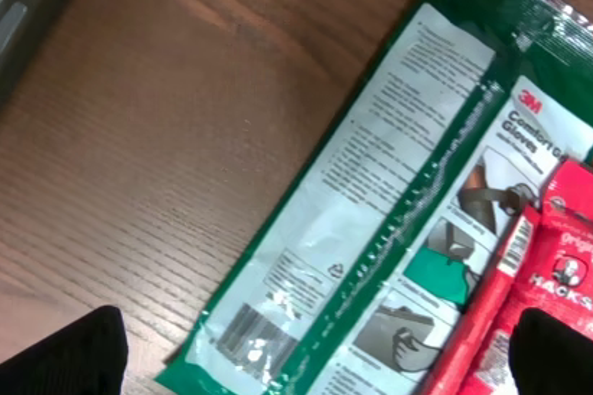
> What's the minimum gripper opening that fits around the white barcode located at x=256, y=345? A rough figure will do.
4 cm
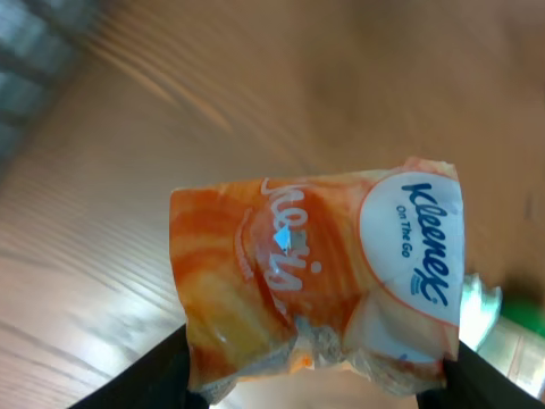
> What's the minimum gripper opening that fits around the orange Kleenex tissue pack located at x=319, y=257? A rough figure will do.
4 cm
